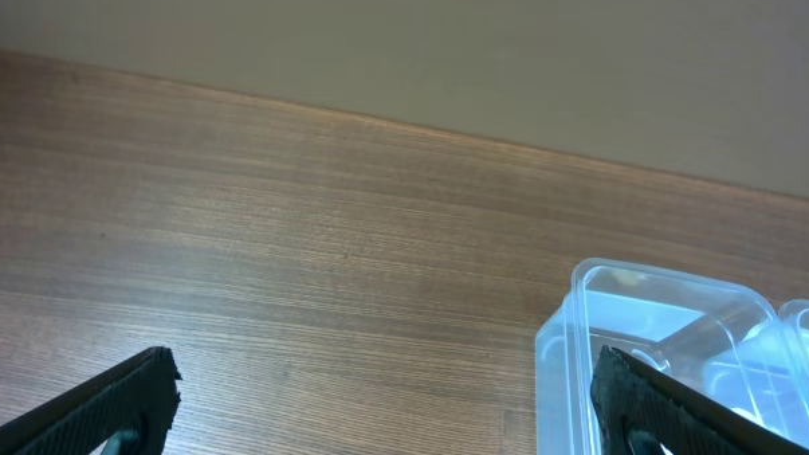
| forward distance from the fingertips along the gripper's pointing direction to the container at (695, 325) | 182 millimeters |
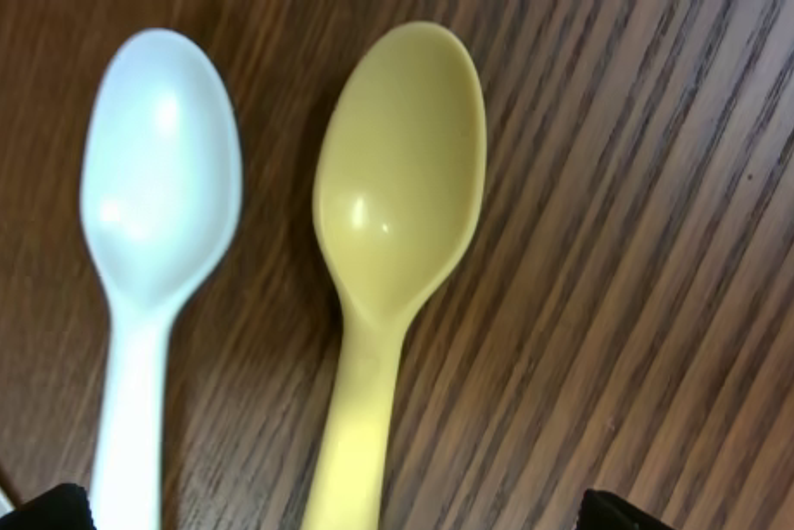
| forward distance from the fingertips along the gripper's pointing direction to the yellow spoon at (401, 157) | 40 millimeters |
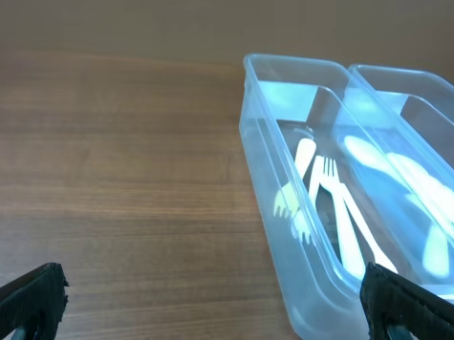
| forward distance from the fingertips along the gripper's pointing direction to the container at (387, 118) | 234 millimeters |
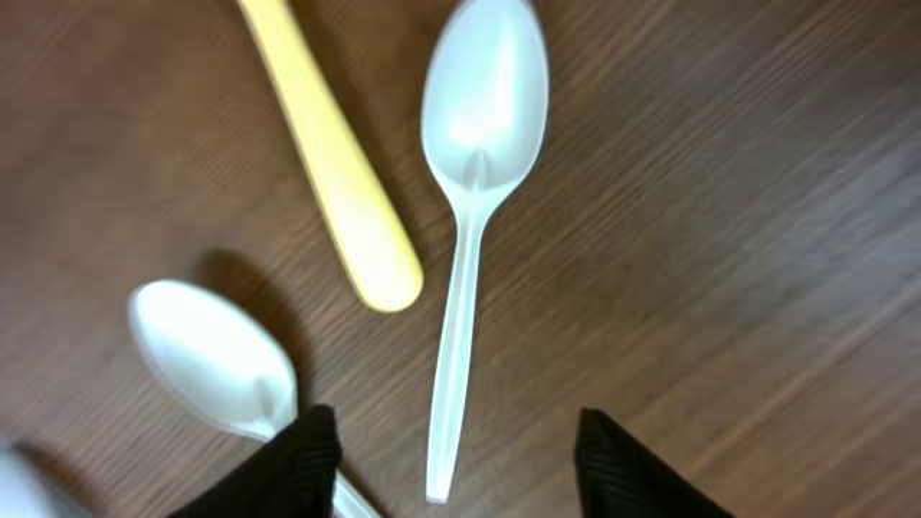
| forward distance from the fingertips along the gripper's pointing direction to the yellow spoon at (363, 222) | 66 millimeters |
